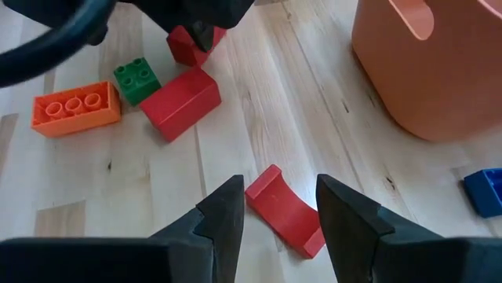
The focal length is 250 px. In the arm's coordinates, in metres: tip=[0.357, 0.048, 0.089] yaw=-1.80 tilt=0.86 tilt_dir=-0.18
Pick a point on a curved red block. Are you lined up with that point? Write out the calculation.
Curved red block: pixel (285, 208)
Spot straight below the gripper: (273, 225)
Error right in the image ≈ 0.009 m
Error up in the image ≈ 0.011 m
Image right, in the arm's axes = (cos(yaw), sin(yaw)) = (cos(-1.80), sin(-1.80)) = (-0.227, -0.974)
Image up, in the arm's axes = (-sin(yaw), cos(yaw)) = (0.974, -0.227)
Move = error right * image right + error up * image up = 0.009 * (-0.227, -0.974) + 0.011 * (0.974, -0.227) = (0.009, -0.011) m
Goal = tip + move = (0.357, 0.048) + (0.009, -0.011) = (0.366, 0.037) m
Length of the move = sqrt(0.009^2 + (-0.011)^2) = 0.014 m
Lined up (within 0.02 m)? 0.014 < 0.02, so yes
